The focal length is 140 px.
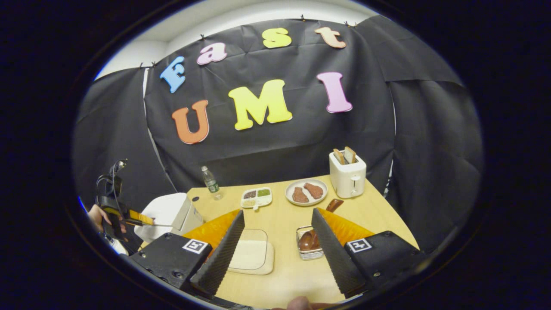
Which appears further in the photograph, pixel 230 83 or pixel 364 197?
pixel 230 83

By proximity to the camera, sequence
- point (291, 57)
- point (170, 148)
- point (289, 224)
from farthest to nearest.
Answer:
point (170, 148) → point (291, 57) → point (289, 224)

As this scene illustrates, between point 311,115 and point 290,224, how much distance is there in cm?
67.4

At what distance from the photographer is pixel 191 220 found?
0.397 m

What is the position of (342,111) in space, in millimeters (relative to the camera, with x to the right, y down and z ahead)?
(414, -331, 756)

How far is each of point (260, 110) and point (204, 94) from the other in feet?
1.365

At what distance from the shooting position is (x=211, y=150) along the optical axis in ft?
2.822

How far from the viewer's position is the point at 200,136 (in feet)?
2.705

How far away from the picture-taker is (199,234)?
0.080 m

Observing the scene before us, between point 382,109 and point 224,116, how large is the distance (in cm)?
109.7

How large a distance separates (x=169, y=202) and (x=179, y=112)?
69.7cm

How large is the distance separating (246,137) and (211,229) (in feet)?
2.583

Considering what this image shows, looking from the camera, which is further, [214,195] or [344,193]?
[214,195]

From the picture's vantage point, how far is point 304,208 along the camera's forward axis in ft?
1.785

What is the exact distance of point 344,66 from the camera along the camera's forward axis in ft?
2.125

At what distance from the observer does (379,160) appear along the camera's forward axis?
0.835m

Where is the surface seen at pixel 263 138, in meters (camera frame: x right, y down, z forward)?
(-0.079, -0.133, 0.835)

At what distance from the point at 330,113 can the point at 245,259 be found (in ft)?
2.998

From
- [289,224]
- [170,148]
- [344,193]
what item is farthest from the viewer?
[170,148]

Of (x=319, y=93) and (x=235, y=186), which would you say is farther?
(x=235, y=186)

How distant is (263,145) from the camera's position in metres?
0.846

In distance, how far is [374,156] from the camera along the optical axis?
32.49 inches

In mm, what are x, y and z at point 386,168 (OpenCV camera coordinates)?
(888, 100, 851)
